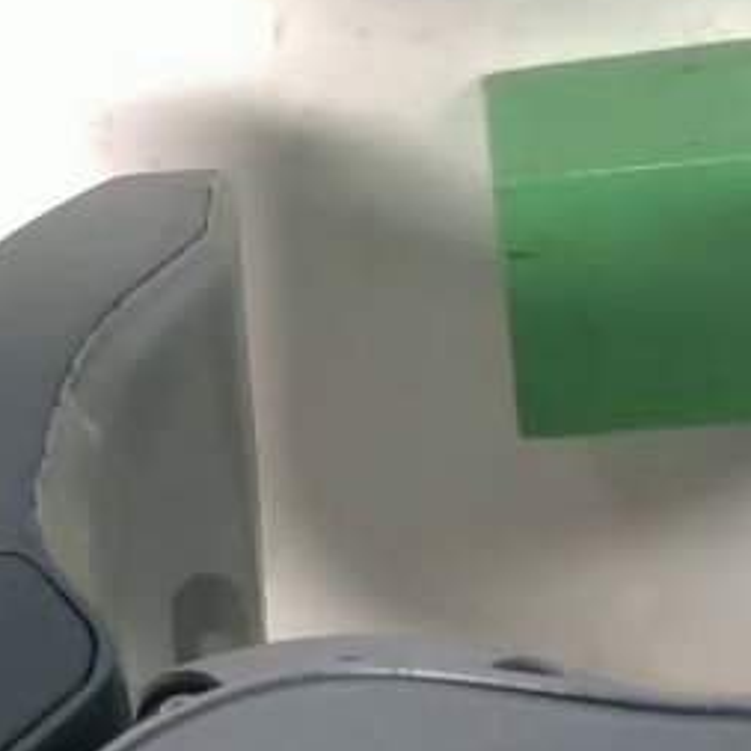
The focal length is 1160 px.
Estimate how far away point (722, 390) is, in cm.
15.0
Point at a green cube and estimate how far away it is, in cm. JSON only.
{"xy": [663, 230], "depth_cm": 14.0}
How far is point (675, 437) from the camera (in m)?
0.201
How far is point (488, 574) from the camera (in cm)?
22.2
